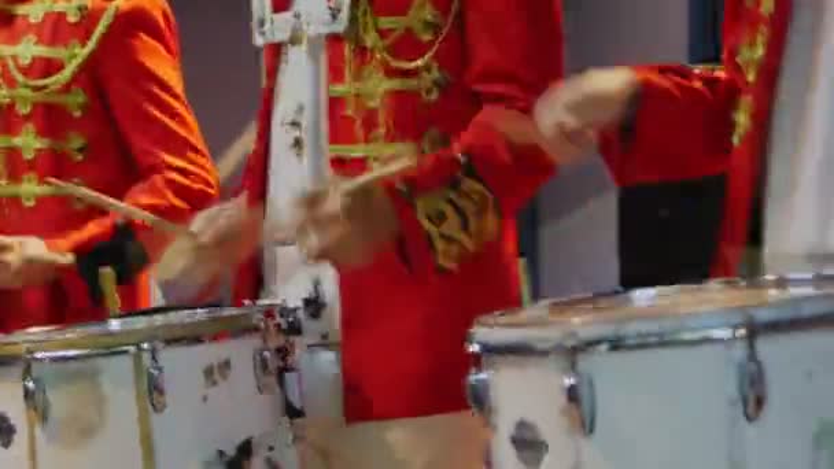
The maximum extent of the drum lug at pixel column 752, row 380 is roughly 0.09 m.
A string stretched from the wooden drumstick at pixel column 120, row 207 to the drum lug at pixel column 752, row 380 would measure 1.18 m.
Between the drum lug at pixel column 752, row 380 and the wooden drumstick at pixel column 120, row 207, the object deeper in the scene is the wooden drumstick.
